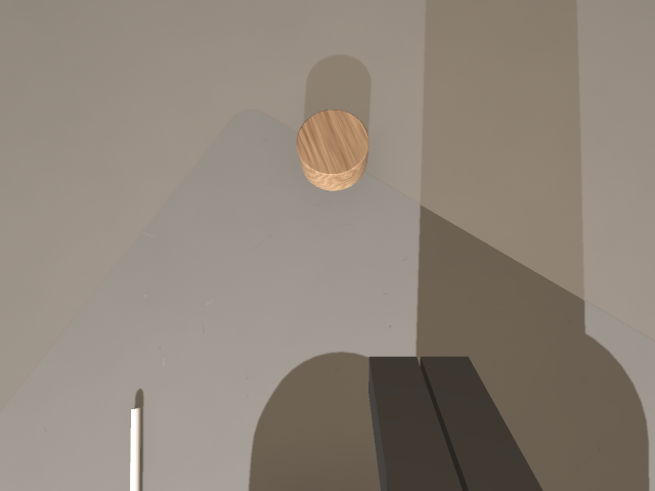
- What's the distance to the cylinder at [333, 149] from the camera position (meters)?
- Maybe 0.213m.
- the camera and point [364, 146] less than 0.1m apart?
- no
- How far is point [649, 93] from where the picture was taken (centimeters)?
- Maybe 23.7cm.
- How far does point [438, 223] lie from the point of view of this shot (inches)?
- Depth: 8.8in.
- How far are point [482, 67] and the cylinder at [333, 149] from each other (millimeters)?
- Roughly 116mm in a straight line.
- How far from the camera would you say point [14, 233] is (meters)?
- It's about 0.235m away.
